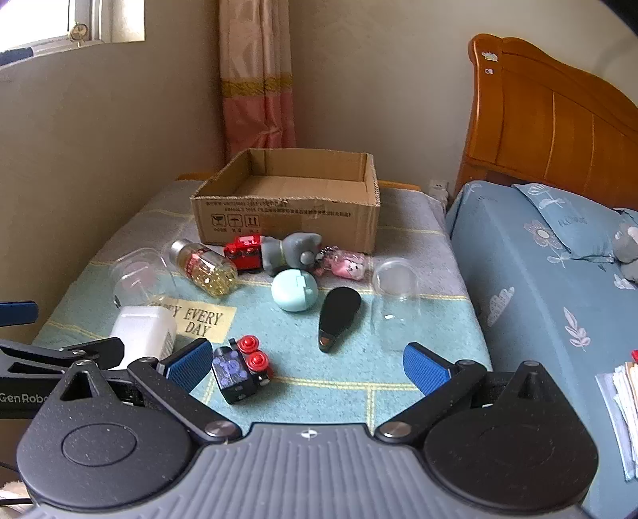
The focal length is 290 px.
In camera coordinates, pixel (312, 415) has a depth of twenty-three centimetres.
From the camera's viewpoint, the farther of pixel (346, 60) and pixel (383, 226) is pixel (346, 60).
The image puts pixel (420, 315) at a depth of thirty-two centimetres.
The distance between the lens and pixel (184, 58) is sixty centimetres.
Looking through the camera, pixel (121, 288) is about twenty-seven centimetres away.
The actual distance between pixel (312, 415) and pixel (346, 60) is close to one hundred nineteen centimetres.
